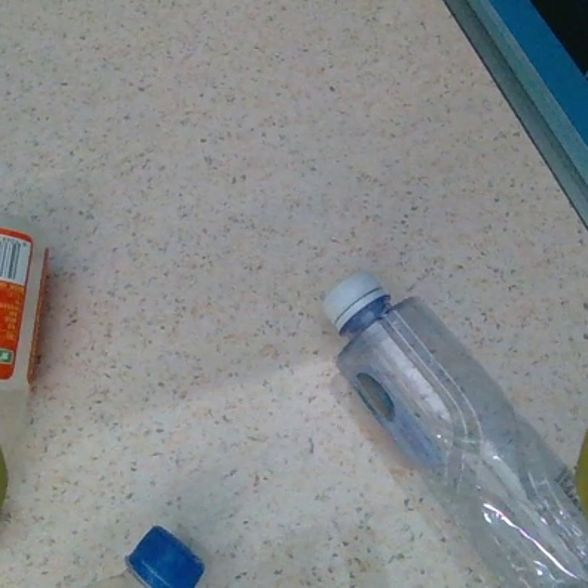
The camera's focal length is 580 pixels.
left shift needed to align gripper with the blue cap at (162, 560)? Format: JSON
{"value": true}

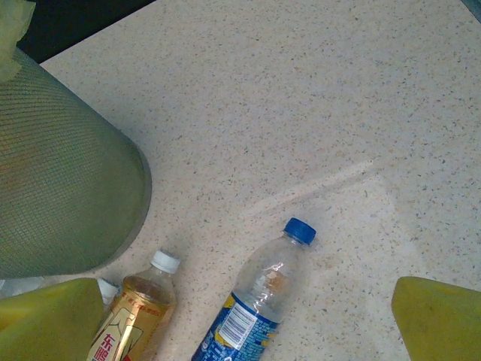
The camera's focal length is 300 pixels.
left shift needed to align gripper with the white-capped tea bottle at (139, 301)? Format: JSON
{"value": true}

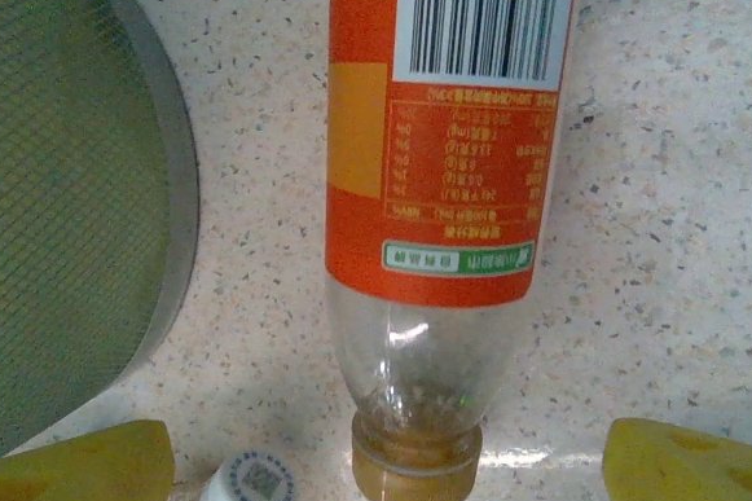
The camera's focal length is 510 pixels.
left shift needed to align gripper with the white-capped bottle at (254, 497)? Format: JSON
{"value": true}

